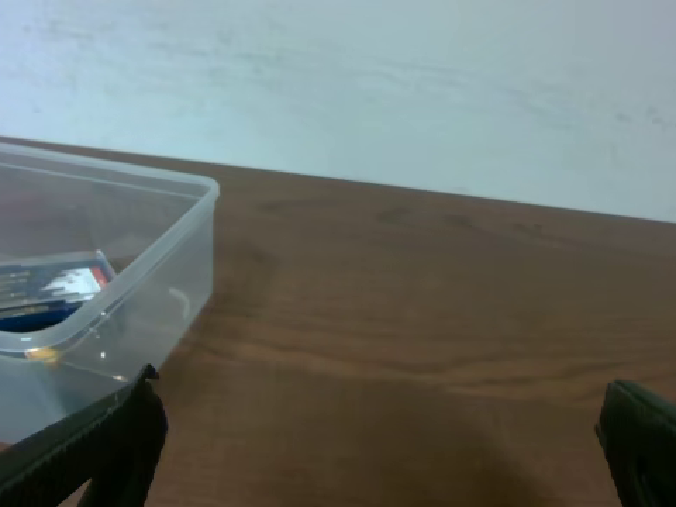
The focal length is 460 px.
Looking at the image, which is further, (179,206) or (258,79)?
(258,79)

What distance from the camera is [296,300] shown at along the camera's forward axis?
15.95 inches

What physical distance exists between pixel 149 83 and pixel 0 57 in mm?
178

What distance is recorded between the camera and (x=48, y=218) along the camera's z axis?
0.391 meters

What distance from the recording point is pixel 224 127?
584 millimetres

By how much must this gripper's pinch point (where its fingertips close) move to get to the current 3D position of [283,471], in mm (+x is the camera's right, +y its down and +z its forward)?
(-39, 92, 175)

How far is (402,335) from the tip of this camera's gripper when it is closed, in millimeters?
283

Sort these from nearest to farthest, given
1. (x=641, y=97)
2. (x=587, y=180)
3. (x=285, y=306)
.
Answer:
(x=285, y=306) < (x=641, y=97) < (x=587, y=180)

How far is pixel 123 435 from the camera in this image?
0.086 m

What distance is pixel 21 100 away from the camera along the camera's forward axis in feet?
1.973

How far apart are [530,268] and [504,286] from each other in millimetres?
53

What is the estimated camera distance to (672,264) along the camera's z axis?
49.8 cm

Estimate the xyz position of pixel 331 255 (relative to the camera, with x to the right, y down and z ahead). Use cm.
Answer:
(-0.5, 0.2, 46.9)

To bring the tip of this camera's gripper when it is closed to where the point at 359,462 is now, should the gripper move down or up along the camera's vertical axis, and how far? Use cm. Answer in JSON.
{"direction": "down", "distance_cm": 9.2}

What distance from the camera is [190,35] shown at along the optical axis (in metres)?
0.529

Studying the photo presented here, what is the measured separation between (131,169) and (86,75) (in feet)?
0.959

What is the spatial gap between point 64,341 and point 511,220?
497 millimetres

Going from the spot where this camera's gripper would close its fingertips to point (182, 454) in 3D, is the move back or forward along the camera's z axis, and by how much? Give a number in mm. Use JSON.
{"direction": "forward", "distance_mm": 182}

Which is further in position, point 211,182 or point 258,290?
point 258,290

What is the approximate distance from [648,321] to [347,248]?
11.82 inches

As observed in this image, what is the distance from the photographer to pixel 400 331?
1.239 feet

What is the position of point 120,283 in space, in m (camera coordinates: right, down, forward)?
(-0.115, 0.016, 0.253)

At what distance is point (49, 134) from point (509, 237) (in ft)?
1.960

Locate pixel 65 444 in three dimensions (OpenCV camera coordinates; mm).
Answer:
(-41, 29, 72)

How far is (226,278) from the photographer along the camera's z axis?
42.6cm

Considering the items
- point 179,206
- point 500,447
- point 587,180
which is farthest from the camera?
point 587,180

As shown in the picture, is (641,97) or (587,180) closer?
(641,97)
